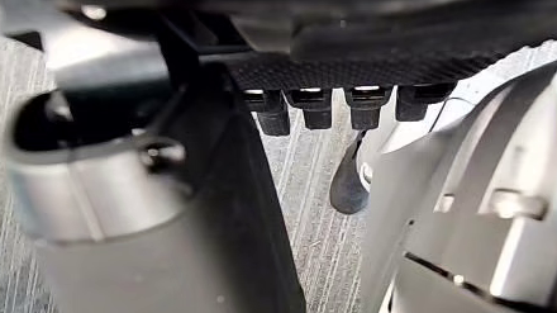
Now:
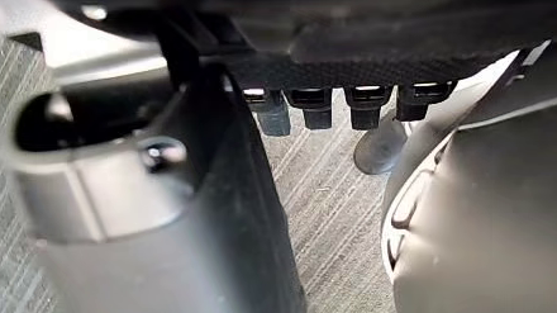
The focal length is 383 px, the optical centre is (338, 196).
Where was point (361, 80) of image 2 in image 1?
on the gripper
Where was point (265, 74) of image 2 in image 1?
on the gripper
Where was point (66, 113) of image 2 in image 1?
on the gripper
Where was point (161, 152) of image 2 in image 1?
on the gripper
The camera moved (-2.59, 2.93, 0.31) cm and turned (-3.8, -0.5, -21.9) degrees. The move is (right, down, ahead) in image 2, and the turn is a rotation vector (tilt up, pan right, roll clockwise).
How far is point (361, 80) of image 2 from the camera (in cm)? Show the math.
Same point in image 1: it moves with the camera, so can't triangulate
Estimated depth ≈ 9.0 cm
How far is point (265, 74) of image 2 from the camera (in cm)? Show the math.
Same point in image 1: it moves with the camera, so can't triangulate
Estimated depth ≈ 8.0 cm
